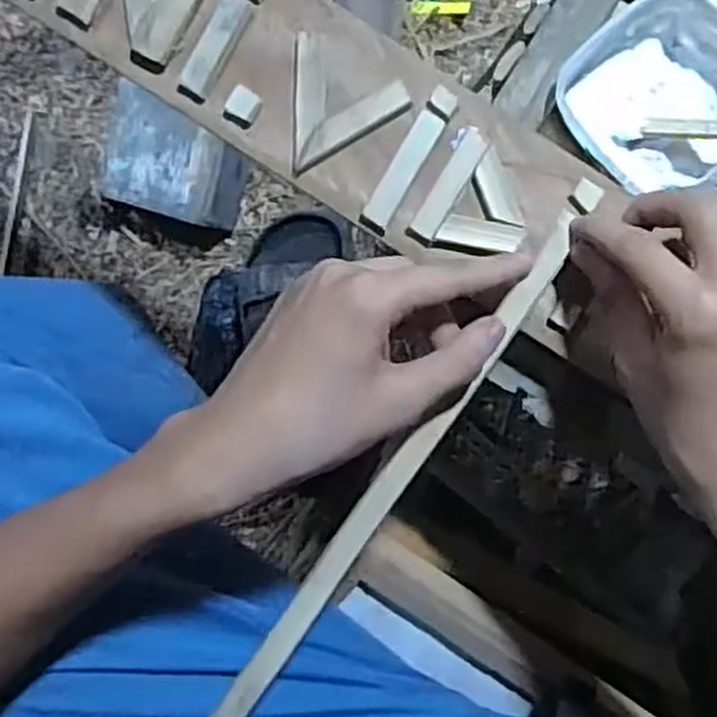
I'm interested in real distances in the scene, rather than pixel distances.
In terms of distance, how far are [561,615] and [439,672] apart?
0.23 metres

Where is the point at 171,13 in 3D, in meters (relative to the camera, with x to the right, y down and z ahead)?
(-0.087, -0.163, 0.388)

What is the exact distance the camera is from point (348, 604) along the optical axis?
589 mm

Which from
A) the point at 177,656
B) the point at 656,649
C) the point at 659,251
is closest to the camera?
the point at 659,251

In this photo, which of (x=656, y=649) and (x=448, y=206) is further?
(x=656, y=649)

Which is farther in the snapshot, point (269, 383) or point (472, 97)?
point (472, 97)

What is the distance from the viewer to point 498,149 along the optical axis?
0.38 metres

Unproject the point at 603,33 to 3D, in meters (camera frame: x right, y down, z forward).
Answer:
(0.126, -0.167, 0.394)

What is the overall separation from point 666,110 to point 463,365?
19.0 cm

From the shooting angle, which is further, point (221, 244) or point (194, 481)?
point (221, 244)

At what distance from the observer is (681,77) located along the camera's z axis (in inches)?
15.97

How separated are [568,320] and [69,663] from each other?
310 mm

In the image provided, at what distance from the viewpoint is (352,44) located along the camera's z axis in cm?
38.4

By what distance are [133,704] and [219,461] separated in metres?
0.20

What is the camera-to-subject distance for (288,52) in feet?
1.29

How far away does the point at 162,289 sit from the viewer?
837 mm

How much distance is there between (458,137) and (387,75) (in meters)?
0.05

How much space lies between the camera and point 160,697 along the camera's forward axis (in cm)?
46.1

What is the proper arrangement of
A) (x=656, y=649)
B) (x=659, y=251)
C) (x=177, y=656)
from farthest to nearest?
(x=656, y=649) > (x=177, y=656) > (x=659, y=251)

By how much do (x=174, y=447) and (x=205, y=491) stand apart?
2.5 cm

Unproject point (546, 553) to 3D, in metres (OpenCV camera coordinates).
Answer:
(0.188, 0.193, 0.785)

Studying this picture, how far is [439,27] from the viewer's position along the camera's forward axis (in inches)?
30.62

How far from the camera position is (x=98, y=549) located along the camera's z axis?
342mm
